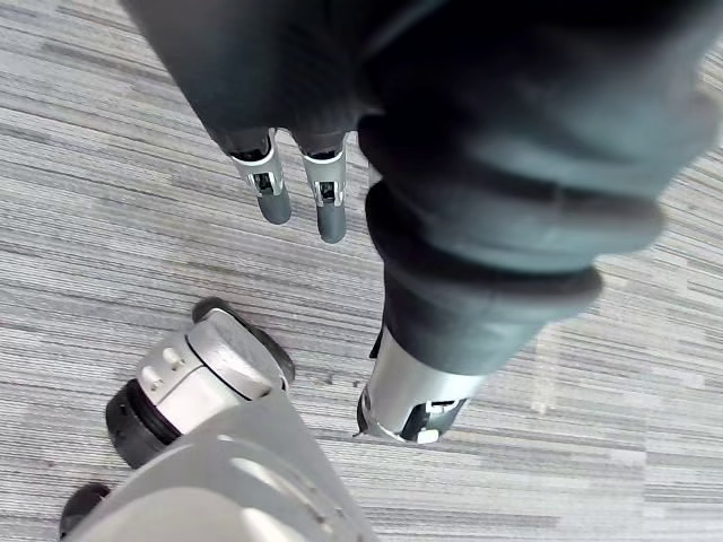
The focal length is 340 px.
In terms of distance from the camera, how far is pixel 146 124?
49.4 centimetres

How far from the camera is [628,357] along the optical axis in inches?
28.07

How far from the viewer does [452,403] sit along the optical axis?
14.1cm

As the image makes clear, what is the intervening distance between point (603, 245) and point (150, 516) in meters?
0.172

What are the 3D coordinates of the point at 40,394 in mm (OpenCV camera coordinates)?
(-439, 150, 451)

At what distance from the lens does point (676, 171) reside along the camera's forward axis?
6.4 cm

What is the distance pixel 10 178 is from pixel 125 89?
194 mm

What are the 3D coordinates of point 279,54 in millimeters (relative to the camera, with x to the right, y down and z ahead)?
(-19, -47, 71)

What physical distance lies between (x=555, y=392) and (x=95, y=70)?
0.927m

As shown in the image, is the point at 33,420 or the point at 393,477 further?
the point at 393,477

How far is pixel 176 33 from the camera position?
75mm

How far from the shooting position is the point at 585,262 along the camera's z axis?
3.04 inches

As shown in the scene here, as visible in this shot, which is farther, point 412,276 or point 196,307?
point 196,307

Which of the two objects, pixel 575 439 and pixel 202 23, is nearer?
pixel 202 23

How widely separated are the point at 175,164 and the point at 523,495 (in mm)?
823

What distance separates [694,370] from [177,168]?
3.598 feet

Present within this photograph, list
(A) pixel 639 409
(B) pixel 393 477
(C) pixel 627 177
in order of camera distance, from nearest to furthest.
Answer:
1. (C) pixel 627 177
2. (B) pixel 393 477
3. (A) pixel 639 409

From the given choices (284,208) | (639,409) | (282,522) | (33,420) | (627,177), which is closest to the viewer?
(627,177)

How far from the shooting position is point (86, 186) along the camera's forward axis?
1.556 ft

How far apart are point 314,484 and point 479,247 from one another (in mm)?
174

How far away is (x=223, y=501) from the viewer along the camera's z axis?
134mm

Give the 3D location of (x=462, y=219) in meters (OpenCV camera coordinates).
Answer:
(0.017, -0.011, 0.062)

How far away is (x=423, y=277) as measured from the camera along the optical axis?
0.237 ft
